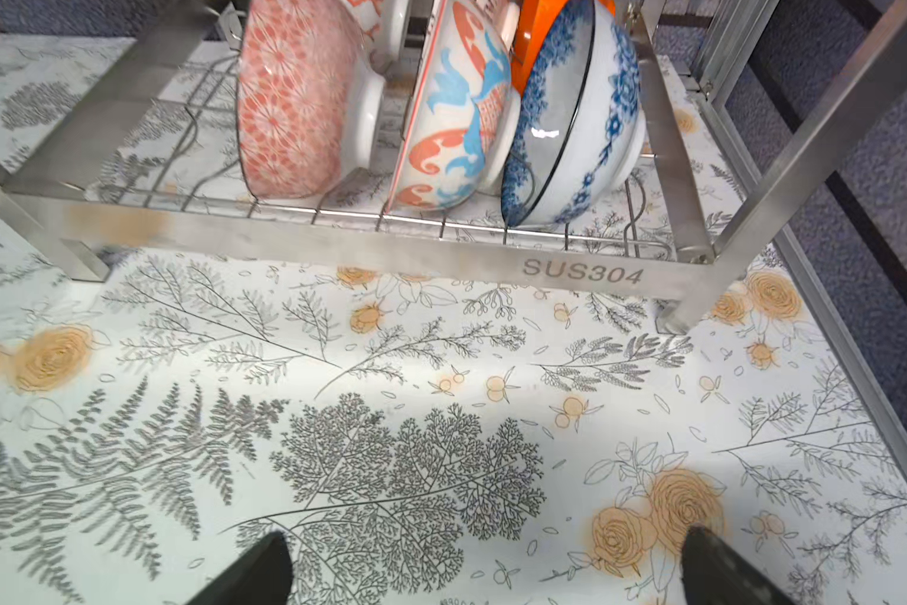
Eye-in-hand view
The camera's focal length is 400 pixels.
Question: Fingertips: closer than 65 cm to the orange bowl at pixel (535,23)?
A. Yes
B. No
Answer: A. Yes

